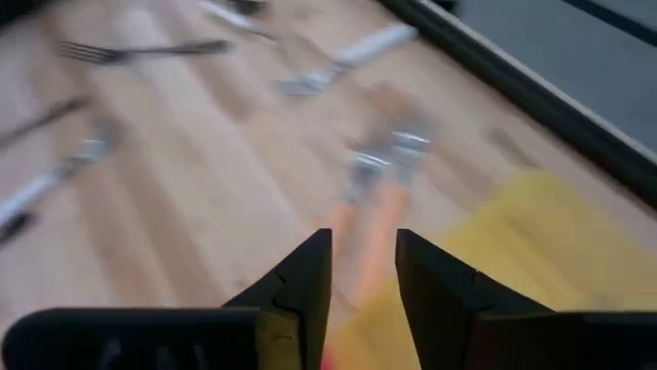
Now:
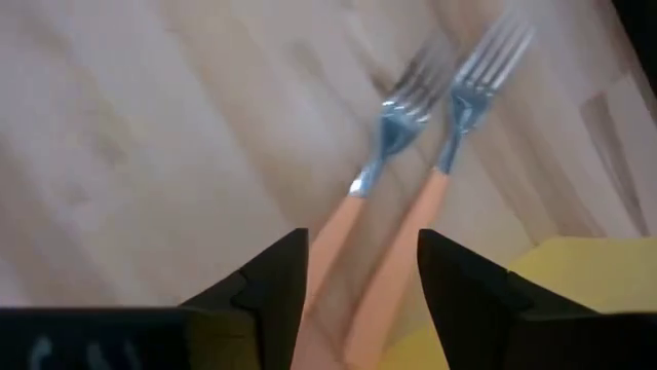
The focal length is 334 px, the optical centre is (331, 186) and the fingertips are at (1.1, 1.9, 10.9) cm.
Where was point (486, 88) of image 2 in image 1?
[420, 139]
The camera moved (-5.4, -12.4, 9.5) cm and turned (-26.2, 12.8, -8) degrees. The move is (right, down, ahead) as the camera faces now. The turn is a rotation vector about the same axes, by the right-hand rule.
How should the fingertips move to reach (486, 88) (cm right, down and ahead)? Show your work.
In image 1: (420, 139)
Lens distortion: small
With the camera's turn undone = (420, 139) rotated by (26.2, -12.8, 8) degrees = (369, -25)
Shift in x = 369 - 486 = -117 px
Pixels from centre = 369 - 331 = 38 px
Depth = (focal length * move right - pixels from centre * move ahead) / shift = (334 * (-5.4) - 38 * 9.5) / (-117) = (-1803.6 - 361) / (-117) = -2164.6 / (-117) = 18.5 cm
Right of the camera = (x - centre x) * depth / focal length = (486 - 331) * 18.5 / 334 = 8.6 cm
Down from the camera = (y - centre y) * depth / focal length = (88 - 186) * 18.5 / 334 = -5.4 cm
Offset = (right, down, depth) - fingertips = (8.6, -5.4, 18.5) - (1.1, 1.9, 10.9) = (7.5, -7.3, 7.6) cm
Between the fingers? no
